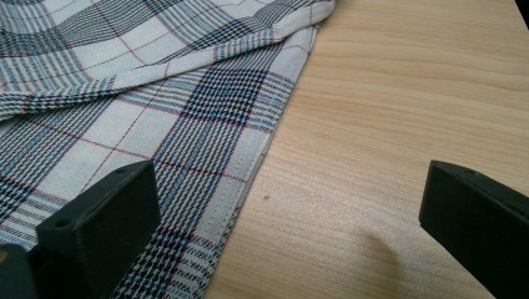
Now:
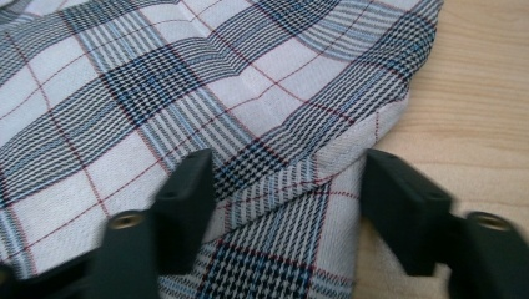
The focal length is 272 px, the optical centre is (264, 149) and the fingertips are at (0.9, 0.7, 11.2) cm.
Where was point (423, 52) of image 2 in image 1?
out of view
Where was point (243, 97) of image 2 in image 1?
[228, 2]
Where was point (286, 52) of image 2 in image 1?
out of view
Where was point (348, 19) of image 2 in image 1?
out of view
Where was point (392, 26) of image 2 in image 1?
out of view
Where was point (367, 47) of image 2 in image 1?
out of view
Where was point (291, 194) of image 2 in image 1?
[257, 43]
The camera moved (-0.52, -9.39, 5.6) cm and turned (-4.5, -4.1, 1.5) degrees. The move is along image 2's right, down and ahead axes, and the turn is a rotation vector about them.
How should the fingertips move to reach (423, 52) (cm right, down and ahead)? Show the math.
Match in image 1: out of view, so can't triangulate
Depth by eye ~ 12.3 cm
Right of the camera = (x - centre x) * depth / focal length = (423 - 264) * 12.3 / 272 = 7.2 cm
Down from the camera = (y - centre y) * depth / focal length = (52 - 149) * 12.3 / 272 = -4.4 cm
Offset = (right, down, depth) - fingertips = (7.2, -4.4, 12.3) - (0.9, 0.7, 11.2) = (6.3, -5.1, 1.1) cm
Between the fingers? no
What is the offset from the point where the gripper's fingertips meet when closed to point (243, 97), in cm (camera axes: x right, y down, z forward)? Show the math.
Match in image 1: (228, 2)
Lens distortion: small
Without the rotation = (228, 2) rotated by (4.5, 4.1, -1.5) degrees = (242, -25)
Shift in y = -25 - 97 = -122 px
Pixels from centre = -25 - 149 = -174 px
Depth = (focal length * move down - pixels from centre * move ahead) / shift = (272 * (-9.39) - (-174) * 5.6) / (-122) = (-2554.08 - (-974.4)) / (-122) = -1579.68 / (-122) = 12.9 cm
Right of the camera = (x - centre x) * depth / focal length = (243 - 264) * 12.9 / 272 = -1.0 cm
Down from the camera = (y - centre y) * depth / focal length = (97 - 149) * 12.9 / 272 = -2.5 cm
Offset = (right, down, depth) - fingertips = (-1.0, -2.5, 12.9) - (0.9, 0.7, 11.2) = (-1.9, -3.2, 1.7) cm
Between the fingers? no
